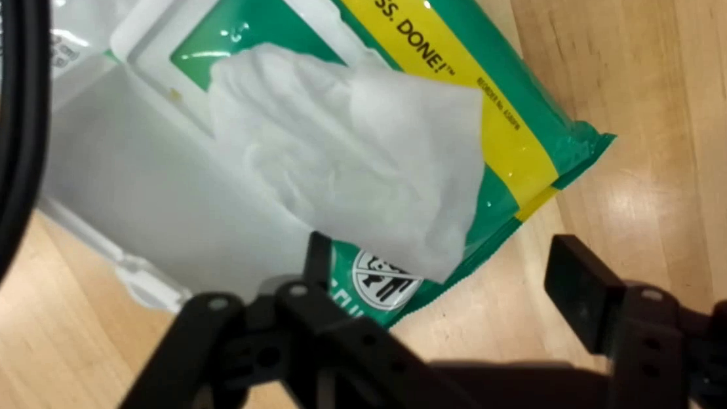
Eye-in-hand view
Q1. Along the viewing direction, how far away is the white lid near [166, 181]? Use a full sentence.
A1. Relative to the camera, the white lid near [166, 181] sits at a depth of 15.3 cm.

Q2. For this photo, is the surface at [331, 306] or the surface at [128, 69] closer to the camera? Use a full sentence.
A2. Between the surface at [331, 306] and the surface at [128, 69], the one more in the foreground is the surface at [331, 306].

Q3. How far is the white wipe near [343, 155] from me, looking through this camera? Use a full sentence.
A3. The distance between the lens and the white wipe near [343, 155] is 14.5 cm.

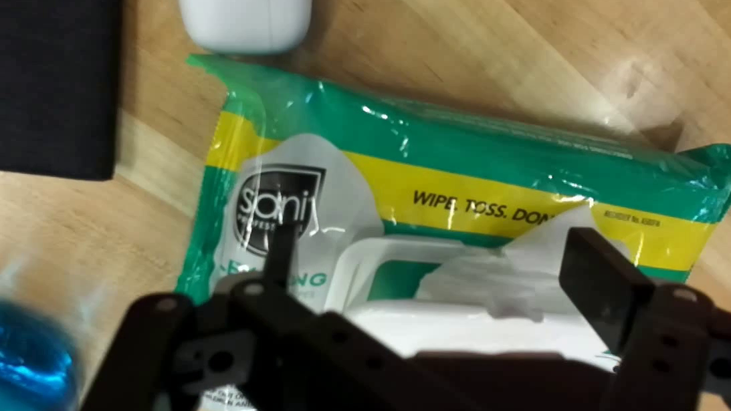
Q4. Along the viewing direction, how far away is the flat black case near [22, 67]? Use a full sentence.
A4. Relative to the camera, the flat black case near [22, 67] sits at a depth of 17.5 cm.

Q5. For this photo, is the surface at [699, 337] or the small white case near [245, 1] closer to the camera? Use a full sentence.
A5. Between the surface at [699, 337] and the small white case near [245, 1], the one more in the foreground is the surface at [699, 337].

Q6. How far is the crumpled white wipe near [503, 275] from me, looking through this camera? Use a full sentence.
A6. The distance between the lens and the crumpled white wipe near [503, 275] is 18.0 cm.

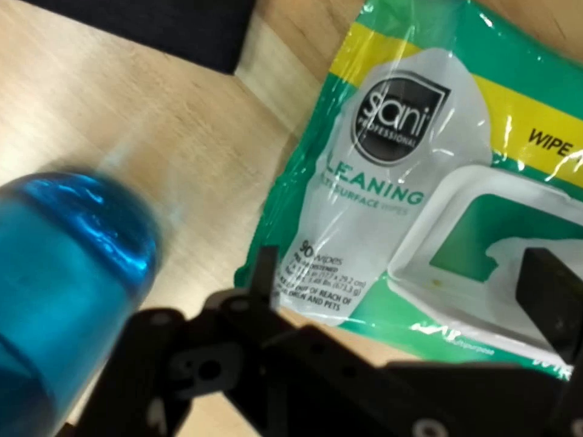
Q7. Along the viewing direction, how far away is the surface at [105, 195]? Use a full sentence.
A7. Relative to the camera, the surface at [105, 195] sits at a depth of 23.7 cm.

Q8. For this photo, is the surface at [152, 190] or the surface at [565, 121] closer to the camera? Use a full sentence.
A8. Between the surface at [152, 190] and the surface at [565, 121], the one more in the foreground is the surface at [565, 121].

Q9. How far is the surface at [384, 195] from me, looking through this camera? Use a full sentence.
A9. The distance between the lens and the surface at [384, 195] is 17.0 cm.

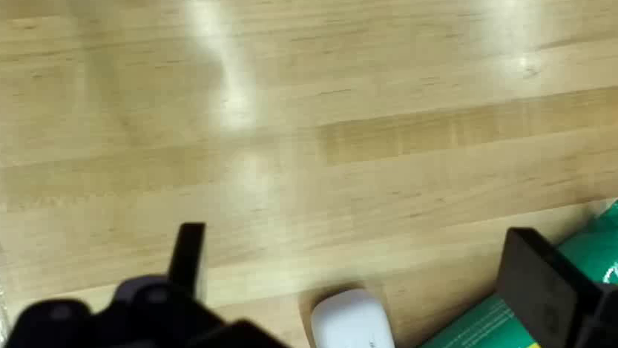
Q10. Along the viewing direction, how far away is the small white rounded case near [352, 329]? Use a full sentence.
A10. Relative to the camera, the small white rounded case near [352, 329] sits at a depth of 33.3 cm.

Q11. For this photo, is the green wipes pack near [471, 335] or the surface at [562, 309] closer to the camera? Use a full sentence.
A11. Between the green wipes pack near [471, 335] and the surface at [562, 309], the one more in the foreground is the surface at [562, 309].

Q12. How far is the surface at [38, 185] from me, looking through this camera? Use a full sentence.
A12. The distance between the lens and the surface at [38, 185] is 29.6 cm.

